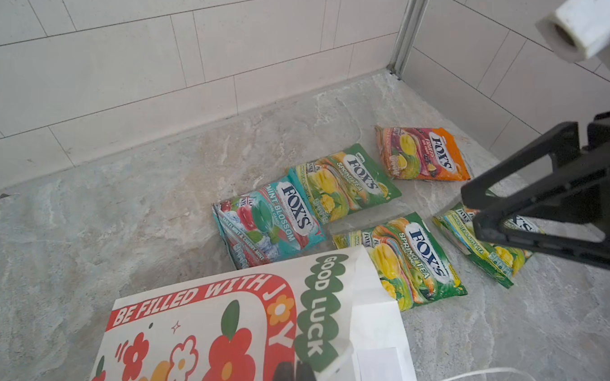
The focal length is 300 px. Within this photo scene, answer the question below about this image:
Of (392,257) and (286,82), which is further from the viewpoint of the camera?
(286,82)

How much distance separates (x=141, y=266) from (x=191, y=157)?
0.212 metres

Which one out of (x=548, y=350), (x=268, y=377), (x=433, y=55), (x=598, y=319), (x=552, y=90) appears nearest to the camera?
(x=268, y=377)

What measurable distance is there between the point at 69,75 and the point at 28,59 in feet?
0.160

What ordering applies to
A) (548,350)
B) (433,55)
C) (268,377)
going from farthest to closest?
(433,55) > (548,350) > (268,377)

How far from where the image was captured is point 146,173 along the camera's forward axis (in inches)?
20.88

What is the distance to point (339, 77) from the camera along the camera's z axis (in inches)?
30.93

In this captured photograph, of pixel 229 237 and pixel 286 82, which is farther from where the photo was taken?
pixel 286 82

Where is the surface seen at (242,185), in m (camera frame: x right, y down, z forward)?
(-0.115, -0.006, 0.534)

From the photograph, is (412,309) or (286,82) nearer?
(412,309)

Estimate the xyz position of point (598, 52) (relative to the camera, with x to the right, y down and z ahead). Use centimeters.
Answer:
(15.0, -6.6, 16.5)

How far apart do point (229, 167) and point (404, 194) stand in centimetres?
32.5

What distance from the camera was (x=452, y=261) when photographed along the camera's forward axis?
484 mm

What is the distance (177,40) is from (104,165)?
245mm

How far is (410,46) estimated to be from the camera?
809 millimetres

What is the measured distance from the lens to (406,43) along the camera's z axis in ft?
2.630

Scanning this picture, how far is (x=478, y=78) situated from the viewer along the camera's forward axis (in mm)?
695

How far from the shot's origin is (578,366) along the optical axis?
40.5 cm

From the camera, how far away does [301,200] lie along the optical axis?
48.2cm

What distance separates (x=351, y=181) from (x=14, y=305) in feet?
1.674

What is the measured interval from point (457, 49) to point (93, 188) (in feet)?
2.607

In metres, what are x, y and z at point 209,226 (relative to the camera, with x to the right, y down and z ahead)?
(-0.156, 0.056, 0.479)

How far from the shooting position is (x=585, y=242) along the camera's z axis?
168mm
